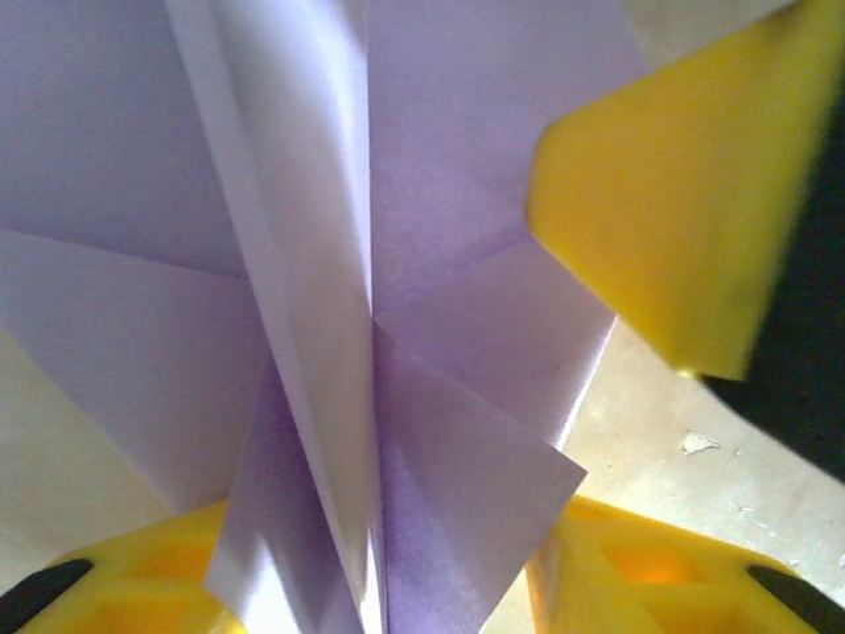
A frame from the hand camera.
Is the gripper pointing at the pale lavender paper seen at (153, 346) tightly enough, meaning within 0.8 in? No
